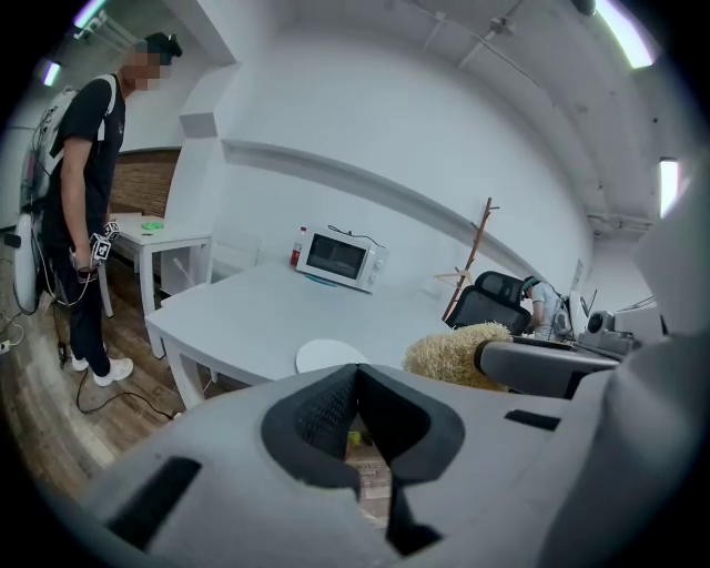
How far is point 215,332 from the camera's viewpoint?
270mm

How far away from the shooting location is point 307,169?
43.49 inches

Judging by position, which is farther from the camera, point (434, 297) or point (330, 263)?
point (434, 297)

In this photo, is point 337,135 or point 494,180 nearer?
point 337,135

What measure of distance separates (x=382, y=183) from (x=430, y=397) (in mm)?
1358

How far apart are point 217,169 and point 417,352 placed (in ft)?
5.635

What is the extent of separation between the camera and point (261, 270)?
69.5cm

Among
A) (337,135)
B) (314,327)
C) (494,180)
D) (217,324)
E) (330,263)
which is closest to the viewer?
(217,324)

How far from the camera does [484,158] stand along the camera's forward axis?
1.014 meters

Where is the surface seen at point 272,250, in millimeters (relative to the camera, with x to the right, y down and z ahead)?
(-655, -263, 1232)

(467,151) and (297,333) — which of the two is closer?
(297,333)

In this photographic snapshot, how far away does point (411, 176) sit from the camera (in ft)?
3.419

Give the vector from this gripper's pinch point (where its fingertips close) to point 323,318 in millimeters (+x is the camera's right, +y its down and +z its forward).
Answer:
(-101, 51, 368)

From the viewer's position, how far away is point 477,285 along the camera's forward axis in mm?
977

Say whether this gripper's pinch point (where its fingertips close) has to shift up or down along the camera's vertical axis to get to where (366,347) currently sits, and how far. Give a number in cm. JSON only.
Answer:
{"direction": "down", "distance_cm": 11.1}

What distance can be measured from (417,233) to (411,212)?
0.178m

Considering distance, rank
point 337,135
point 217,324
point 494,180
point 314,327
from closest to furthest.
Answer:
1. point 217,324
2. point 314,327
3. point 337,135
4. point 494,180

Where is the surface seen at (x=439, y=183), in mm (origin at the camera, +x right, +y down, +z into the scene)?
(633, -748, 1065)

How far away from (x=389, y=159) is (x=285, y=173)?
0.783 metres

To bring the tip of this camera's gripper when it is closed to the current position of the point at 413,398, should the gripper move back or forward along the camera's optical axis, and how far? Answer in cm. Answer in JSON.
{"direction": "back", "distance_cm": 4.5}

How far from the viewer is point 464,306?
3.413 ft

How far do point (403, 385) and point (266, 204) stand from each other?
1448 millimetres

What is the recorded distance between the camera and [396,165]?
101.6 cm

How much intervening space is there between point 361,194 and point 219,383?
160.9 cm

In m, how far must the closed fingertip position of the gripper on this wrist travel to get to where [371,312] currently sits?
0.542

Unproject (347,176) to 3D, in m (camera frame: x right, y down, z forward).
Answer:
(-0.056, -0.809, 1.143)

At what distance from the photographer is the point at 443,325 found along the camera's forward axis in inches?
30.15
